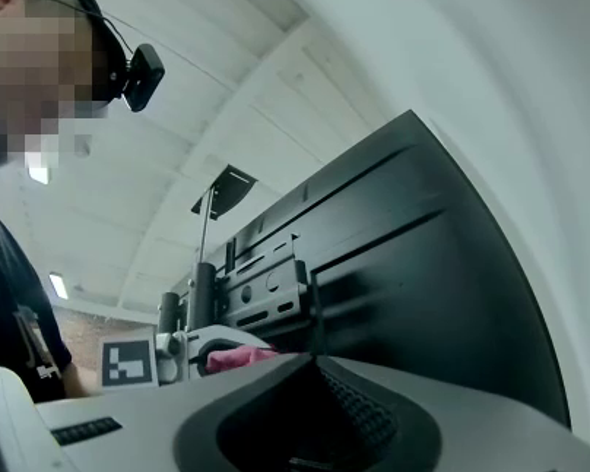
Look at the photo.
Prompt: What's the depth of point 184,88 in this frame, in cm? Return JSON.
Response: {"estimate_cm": 130}

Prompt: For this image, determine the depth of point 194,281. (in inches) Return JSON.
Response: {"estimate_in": 16}

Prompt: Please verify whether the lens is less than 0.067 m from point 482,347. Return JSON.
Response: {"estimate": false}

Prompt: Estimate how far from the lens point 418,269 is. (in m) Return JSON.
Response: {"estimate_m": 0.25}

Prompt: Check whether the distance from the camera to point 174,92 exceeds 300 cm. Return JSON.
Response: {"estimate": false}

